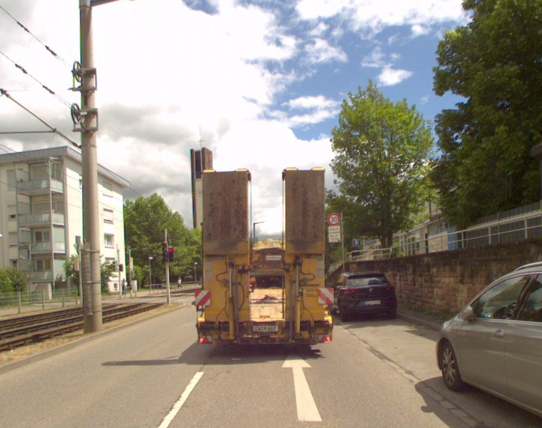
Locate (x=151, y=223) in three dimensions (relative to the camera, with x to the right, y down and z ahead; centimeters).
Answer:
(-1771, 160, 7183)

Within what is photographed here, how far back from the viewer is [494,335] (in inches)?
192

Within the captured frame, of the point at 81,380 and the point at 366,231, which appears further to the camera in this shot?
the point at 366,231

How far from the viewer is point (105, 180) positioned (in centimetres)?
5321

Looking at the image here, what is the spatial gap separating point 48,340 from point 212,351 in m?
6.65

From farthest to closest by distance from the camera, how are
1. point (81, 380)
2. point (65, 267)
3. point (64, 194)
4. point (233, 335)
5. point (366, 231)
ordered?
point (64, 194)
point (65, 267)
point (366, 231)
point (233, 335)
point (81, 380)

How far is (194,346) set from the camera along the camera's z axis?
10.4m

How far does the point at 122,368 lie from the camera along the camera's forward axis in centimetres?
800

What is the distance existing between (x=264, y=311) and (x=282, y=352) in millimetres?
886

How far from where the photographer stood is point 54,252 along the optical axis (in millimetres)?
44085

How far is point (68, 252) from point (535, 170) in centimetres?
4085

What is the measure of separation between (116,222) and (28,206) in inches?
383

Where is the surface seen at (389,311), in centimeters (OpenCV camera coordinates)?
(378, 312, 1546)

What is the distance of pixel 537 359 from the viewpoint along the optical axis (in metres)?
4.08

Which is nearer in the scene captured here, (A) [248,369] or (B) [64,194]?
(A) [248,369]

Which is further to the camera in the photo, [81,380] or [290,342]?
[290,342]

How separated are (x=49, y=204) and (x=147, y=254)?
21349mm

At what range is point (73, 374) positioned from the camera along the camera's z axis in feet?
24.8

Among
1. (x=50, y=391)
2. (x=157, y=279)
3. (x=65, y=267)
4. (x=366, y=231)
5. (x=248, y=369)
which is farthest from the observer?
(x=157, y=279)

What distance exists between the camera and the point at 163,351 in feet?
32.0

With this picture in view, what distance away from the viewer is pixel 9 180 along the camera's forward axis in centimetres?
4820

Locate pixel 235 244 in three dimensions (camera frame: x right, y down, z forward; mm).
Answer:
(-668, 572, 8975)

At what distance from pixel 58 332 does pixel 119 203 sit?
42469 millimetres
